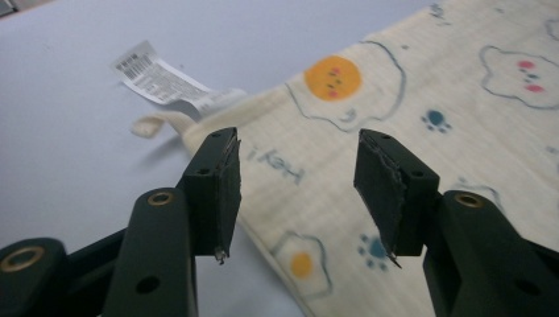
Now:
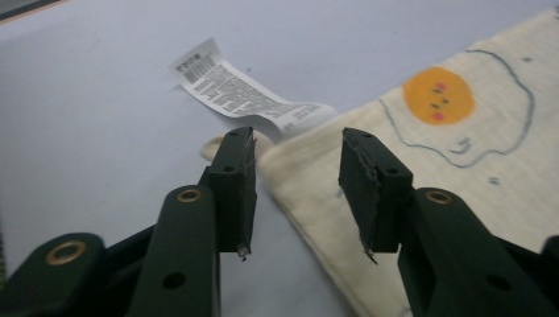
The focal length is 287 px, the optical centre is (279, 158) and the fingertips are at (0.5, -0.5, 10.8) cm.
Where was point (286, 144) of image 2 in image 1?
[205, 122]
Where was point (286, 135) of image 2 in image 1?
[203, 114]
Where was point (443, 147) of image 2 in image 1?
[334, 117]
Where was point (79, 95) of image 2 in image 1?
[31, 95]
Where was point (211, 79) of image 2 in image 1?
[149, 76]
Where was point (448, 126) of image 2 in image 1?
[339, 100]
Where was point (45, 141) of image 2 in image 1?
out of view
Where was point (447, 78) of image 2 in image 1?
[342, 64]
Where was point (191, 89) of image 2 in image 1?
[131, 84]
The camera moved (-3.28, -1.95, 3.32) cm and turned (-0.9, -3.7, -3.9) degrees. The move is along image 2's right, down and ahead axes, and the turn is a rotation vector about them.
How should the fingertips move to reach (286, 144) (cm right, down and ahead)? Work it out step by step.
Same point in image 1: (205, 122)
Lens distortion: small
With the camera's turn undone = (205, 122) rotated by (0.9, 3.7, 3.9) degrees = (227, 114)
Disparity in x = 227 - 286 = -59 px
Pixels from centre = 227 - 279 = -52 px
Depth = (focal length * move right - pixels from centre * move ahead) / disparity = (287 * (-3.28) - (-52) * 3.32) / (-59) = (-941.36 - (-172.64)) / (-59) = -768.72 / (-59) = 13.0 cm
Right of the camera = (x - centre x) * depth / focal length = (286 - 279) * 13.0 / 287 = 0.3 cm
Down from the camera = (y - centre y) * depth / focal length = (144 - 158) * 13.0 / 287 = -0.6 cm
From the fingertips = (right, down, depth) - fingertips = (0.3, -0.6, 13.0) - (0.5, -0.5, 10.8) = (-0.2, -0.1, 2.2) cm
Is that point where the fingertips would close? no
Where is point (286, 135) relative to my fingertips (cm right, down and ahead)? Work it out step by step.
Same point in image 1: (203, 114)
Lens distortion: small
With the camera's turn undone = (203, 114) rotated by (0.9, 3.7, 3.9) degrees = (226, 106)
Disparity in x = 226 - 286 = -60 px
Pixels from centre = 226 - 279 = -53 px
Depth = (focal length * move right - pixels from centre * move ahead) / disparity = (287 * (-3.28) - (-53) * 3.32) / (-60) = (-941.36 - (-175.96)) / (-60) = -765.4 / (-60) = 12.8 cm
Right of the camera = (x - centre x) * depth / focal length = (286 - 279) * 12.8 / 287 = 0.3 cm
Down from the camera = (y - centre y) * depth / focal length = (135 - 158) * 12.8 / 287 = -1.0 cm
From the fingertips = (right, down, depth) - fingertips = (0.3, -1.0, 12.8) - (0.5, -0.5, 10.8) = (-0.2, -0.5, 2.0) cm
Is that point where the fingertips would close? no
